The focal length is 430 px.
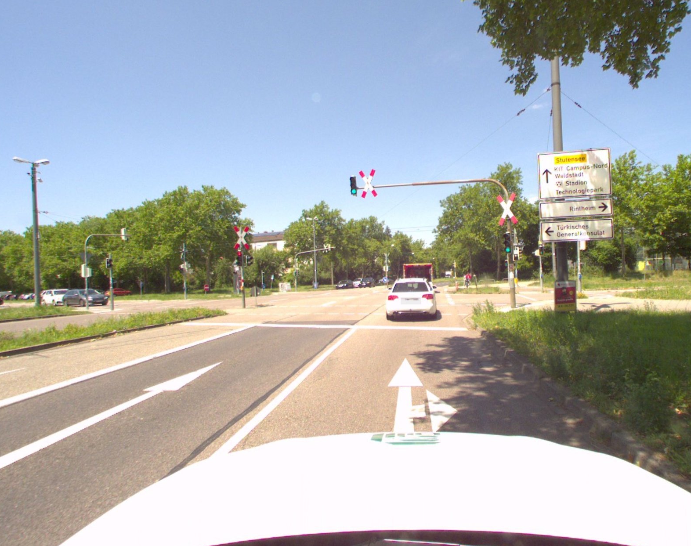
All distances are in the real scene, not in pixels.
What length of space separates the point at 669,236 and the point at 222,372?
6045cm

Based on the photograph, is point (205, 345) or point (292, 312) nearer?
point (205, 345)

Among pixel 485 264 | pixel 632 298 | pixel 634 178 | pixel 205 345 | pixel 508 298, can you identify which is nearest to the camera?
pixel 205 345

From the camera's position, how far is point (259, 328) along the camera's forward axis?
13.9 meters

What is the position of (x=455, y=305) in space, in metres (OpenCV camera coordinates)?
(5.16, 1.46, 19.26)

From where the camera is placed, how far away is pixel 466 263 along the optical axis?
7484cm

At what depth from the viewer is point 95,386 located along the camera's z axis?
6904 millimetres

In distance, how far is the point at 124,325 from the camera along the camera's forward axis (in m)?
14.4

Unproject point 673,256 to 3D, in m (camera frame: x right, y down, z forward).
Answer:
(42.52, -2.15, 50.11)

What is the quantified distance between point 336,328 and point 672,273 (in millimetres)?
44439

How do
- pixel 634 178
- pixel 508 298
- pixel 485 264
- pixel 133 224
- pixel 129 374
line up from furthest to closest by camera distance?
pixel 133 224 → pixel 485 264 → pixel 634 178 → pixel 508 298 → pixel 129 374

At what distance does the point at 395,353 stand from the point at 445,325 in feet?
15.2

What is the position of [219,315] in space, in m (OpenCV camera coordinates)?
(-5.43, 1.86, 19.77)

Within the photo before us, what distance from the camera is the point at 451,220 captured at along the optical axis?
60.8 m

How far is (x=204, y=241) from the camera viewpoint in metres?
62.6

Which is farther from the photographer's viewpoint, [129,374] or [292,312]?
[292,312]

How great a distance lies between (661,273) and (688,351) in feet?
149

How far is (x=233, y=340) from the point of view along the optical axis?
1119 centimetres

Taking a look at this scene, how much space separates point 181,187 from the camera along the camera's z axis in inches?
2610

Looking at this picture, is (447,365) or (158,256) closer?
(447,365)

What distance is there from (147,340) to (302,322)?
4921 millimetres

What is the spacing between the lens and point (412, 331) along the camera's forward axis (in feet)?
37.3

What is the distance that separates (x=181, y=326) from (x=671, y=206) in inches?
1859
